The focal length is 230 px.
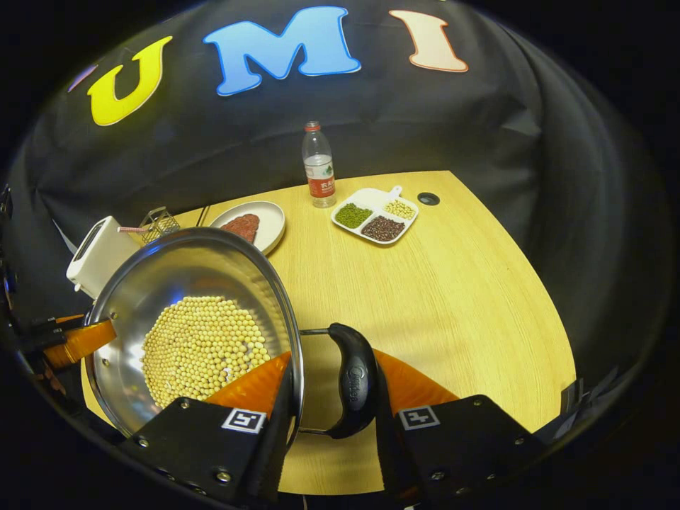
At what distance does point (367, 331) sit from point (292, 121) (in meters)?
0.550

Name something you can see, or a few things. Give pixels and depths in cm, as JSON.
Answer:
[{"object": "wooden table", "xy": [474, 297], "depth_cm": 31.9}, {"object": "pot", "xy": [184, 269], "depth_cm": 20.2}]

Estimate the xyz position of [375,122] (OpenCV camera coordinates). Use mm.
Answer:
(95, -388, 487)

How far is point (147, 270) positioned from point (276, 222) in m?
0.330

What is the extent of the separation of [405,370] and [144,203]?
0.815m

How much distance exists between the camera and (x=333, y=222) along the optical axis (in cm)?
46.4

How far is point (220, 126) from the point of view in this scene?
434 mm

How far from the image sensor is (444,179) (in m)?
0.572

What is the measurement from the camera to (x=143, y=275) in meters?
0.185

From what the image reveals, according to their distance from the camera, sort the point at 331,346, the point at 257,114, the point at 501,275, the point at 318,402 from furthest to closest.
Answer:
the point at 257,114
the point at 501,275
the point at 331,346
the point at 318,402

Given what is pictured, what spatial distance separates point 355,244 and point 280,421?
0.384 metres

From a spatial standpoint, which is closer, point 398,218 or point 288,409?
point 288,409

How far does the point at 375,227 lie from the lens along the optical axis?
0.440m

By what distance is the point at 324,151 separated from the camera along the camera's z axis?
42.3 cm

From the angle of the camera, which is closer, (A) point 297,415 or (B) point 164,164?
(A) point 297,415

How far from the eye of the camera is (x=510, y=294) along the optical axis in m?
0.310

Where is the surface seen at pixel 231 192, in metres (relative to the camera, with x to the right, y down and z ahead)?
(-0.319, -0.214, 0.594)

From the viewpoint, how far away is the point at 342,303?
0.348 m
